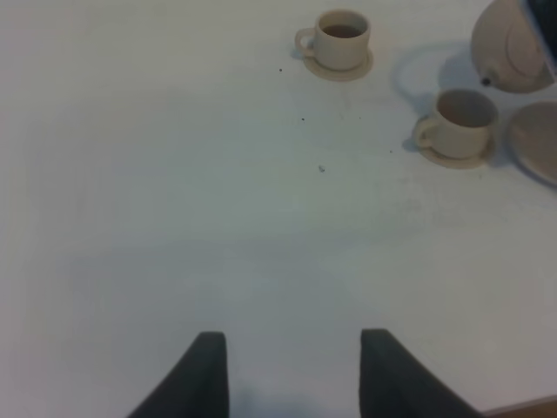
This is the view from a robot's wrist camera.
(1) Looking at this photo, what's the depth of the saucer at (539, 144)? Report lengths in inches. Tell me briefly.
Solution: The saucer at (539, 144) lies at roughly 18.9 in from the camera.
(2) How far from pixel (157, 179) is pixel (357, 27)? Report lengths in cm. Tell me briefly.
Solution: Taking depth into account, pixel (357, 27) and pixel (157, 179) are 26.6 cm apart.
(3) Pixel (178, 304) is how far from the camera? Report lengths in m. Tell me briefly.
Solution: The z-distance from the camera to pixel (178, 304) is 0.377 m.
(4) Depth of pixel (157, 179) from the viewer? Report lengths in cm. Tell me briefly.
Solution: The z-distance from the camera to pixel (157, 179) is 45.6 cm.
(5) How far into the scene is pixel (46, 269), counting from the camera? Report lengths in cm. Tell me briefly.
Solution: The z-distance from the camera to pixel (46, 269) is 39.6 cm.
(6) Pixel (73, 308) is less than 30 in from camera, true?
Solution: yes
